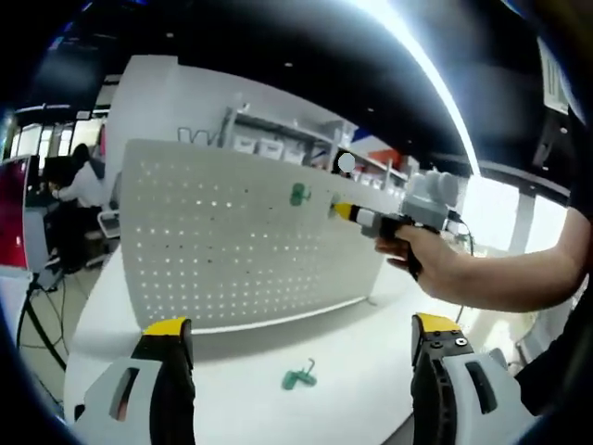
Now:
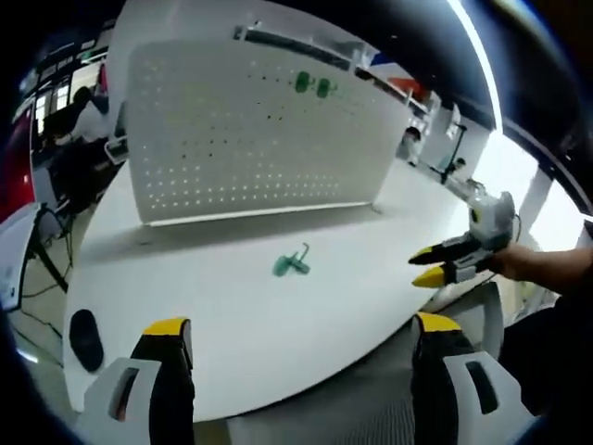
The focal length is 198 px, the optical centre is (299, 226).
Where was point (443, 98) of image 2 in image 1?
[421, 161]
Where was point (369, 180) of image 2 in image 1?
[364, 277]
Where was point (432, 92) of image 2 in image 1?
[409, 157]
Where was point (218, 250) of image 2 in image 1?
[223, 367]
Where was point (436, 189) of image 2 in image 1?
hidden
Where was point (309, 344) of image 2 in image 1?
out of view
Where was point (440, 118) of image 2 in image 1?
hidden
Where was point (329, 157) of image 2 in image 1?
[325, 265]
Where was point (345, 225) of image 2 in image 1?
[345, 328]
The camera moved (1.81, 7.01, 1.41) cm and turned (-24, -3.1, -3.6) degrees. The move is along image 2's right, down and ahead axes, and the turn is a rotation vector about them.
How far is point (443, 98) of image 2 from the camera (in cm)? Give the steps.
Same point in image 1: (421, 161)
Lens distortion: too large to triangulate
Depth ~ 326.1 cm
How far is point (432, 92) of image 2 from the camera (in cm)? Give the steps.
Same point in image 1: (409, 157)
Lens distortion: too large to triangulate
Depth ~ 311.7 cm
